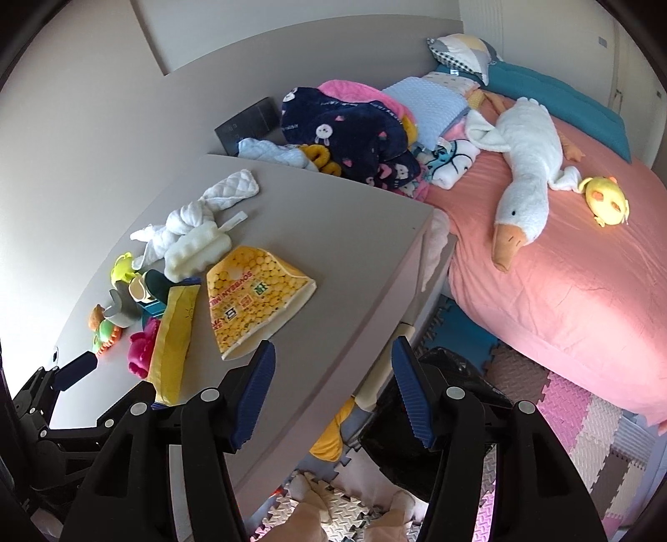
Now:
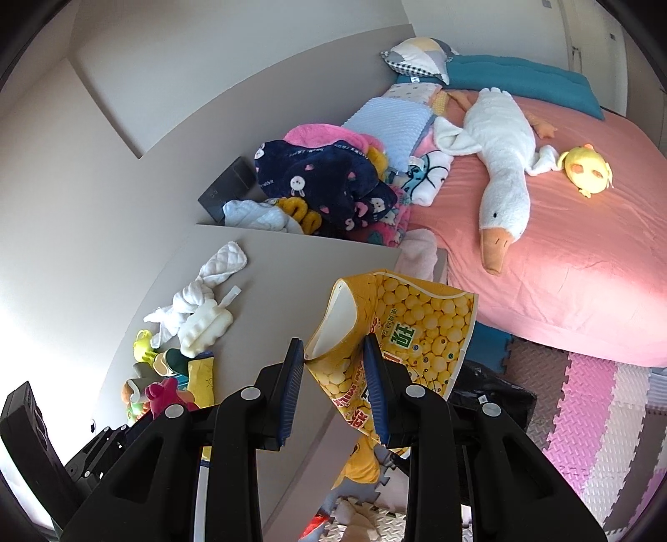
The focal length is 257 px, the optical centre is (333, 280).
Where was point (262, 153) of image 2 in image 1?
[292, 97]
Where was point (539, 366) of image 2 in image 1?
[519, 377]
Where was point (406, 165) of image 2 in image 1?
[433, 144]
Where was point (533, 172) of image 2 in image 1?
[554, 186]
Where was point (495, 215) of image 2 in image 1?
[513, 213]
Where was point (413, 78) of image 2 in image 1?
[452, 71]
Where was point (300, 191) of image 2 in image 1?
[325, 139]
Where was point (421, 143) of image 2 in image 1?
[452, 128]
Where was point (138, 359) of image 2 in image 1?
[114, 285]
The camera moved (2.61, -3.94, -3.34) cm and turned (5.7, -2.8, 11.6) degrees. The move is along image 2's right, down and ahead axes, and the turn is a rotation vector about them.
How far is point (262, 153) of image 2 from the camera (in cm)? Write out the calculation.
Same point in image 1: (292, 97)
Lens distortion: too large to triangulate
Depth by eye ~ 56.0 cm
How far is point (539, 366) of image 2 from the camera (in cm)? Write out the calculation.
Same point in image 1: (519, 377)
Lens distortion: too large to triangulate
Depth by eye ~ 68.5 cm
